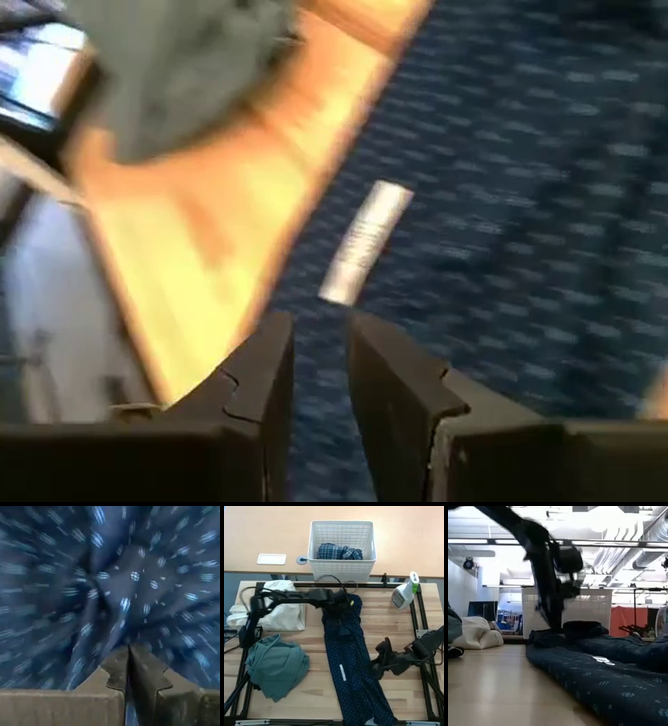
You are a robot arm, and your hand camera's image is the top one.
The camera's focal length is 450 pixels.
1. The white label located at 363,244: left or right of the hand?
right
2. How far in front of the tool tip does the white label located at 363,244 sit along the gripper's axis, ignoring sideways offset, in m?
0.178
